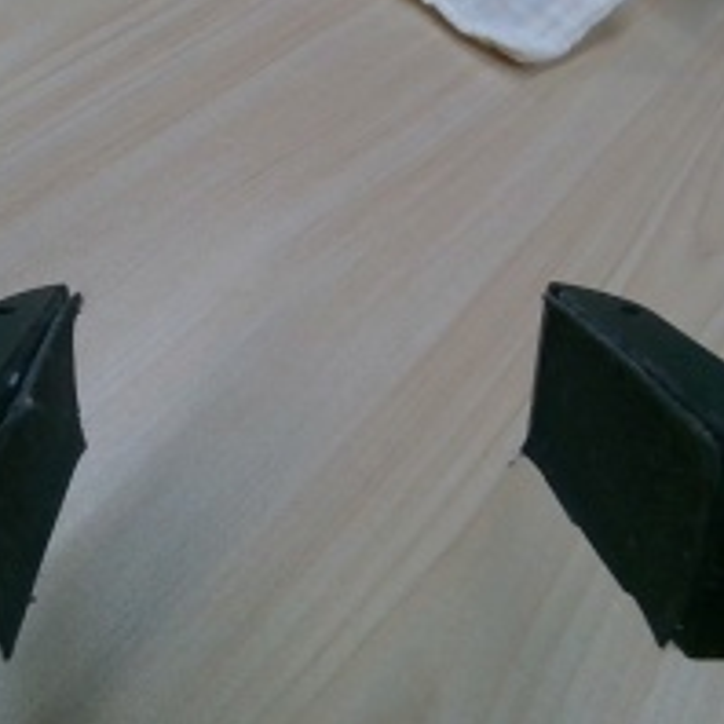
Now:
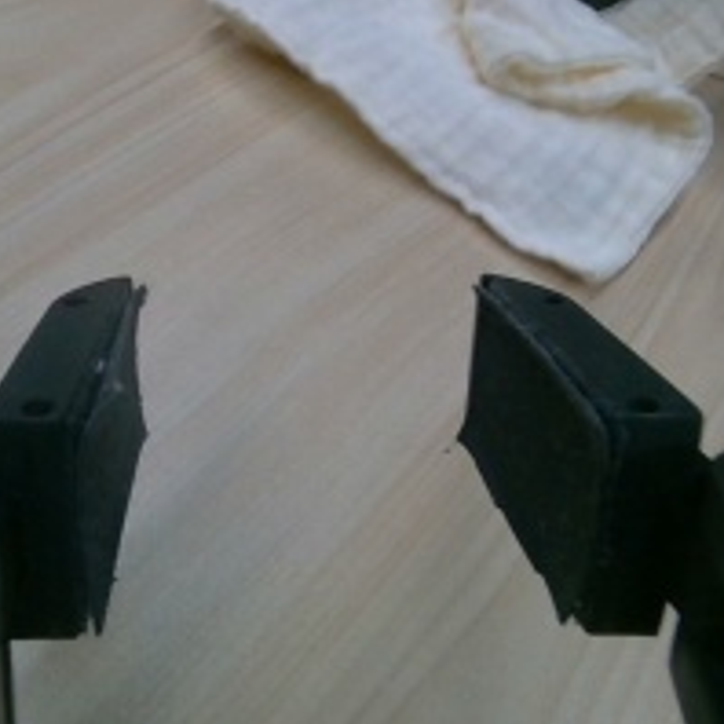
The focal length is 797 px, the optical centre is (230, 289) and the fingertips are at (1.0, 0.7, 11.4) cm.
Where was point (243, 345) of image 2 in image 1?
[213, 290]
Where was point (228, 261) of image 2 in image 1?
[198, 208]
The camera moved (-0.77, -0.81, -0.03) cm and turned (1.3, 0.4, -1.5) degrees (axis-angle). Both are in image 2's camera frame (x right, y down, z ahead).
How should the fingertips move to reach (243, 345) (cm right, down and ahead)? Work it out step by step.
Match in image 1: (213, 290)
Lens distortion: small
Corrected for the turn = (213, 290) rotated by (-1.3, -0.4, 1.5) degrees = (207, 308)
Shift in y = 308 - 345 = -37 px
Pixels from centre = 308 - 289 = 19 px
Depth = (focal length * move down - pixels from centre * move ahead) / shift = (797 * (-0.81) - 19 * (-0.03)) / (-37) = (-645.57 - (-0.57)) / (-37) = -645 / (-37) = 17.4 cm
Right of the camera = (x - centre x) * depth / focal length = (243 - 230) * 17.4 / 797 = 0.3 cm
Down from the camera = (y - centre y) * depth / focal length = (345 - 289) * 17.4 / 797 = 1.2 cm
Offset = (right, down, depth) - fingertips = (0.3, 1.2, 17.4) - (1.0, 0.7, 11.4) = (-0.7, 0.5, 6.0) cm
Would the fingertips close on that exact spot? no
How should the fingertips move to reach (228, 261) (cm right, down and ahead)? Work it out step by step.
Match in image 1: (198, 208)
Lens distortion: small
Corrected for the turn = (198, 208) rotated by (-1.3, -0.4, 1.5) degrees = (194, 225)
Shift in y = 225 - 261 = -36 px
Pixels from centre = 225 - 289 = -64 px
Depth = (focal length * move down - pixels from centre * move ahead) / shift = (797 * (-0.81) - (-64) * (-0.03)) / (-36) = (-645.57 - 1.92) / (-36) = -647.49 / (-36) = 18.0 cm
Right of the camera = (x - centre x) * depth / focal length = (228 - 230) * 18.0 / 797 = 0.0 cm
Down from the camera = (y - centre y) * depth / focal length = (261 - 289) * 18.0 / 797 = -0.6 cm
Offset = (right, down, depth) - fingertips = (0.0, -0.6, 18.0) - (1.0, 0.7, 11.4) = (-1.0, -1.3, 6.6) cm
Would the fingertips close on that exact spot? no
